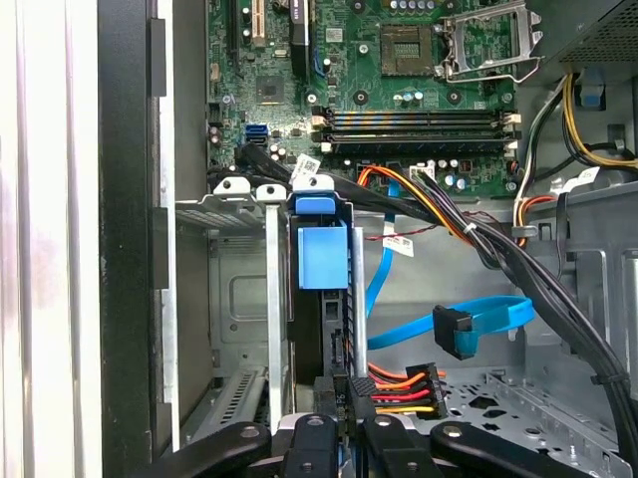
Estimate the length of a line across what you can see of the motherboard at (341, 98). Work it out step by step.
True size ≈ 24.4 cm
Opposite edges: (208, 98), (514, 98)
Apparent size = 514 - 208 = 306 px
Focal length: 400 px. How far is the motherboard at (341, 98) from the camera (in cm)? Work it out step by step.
Distance from the camera = focal length * true size / apparent size = 400 * 24.4 / 306 = 31.9 cm
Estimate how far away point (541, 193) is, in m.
0.331
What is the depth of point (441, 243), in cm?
33.3
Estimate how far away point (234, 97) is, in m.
0.309
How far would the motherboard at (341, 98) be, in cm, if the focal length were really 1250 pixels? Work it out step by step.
Distance from the camera = focal length * true size / apparent size = 1250 * 24.4 / 306 = 99.7 cm
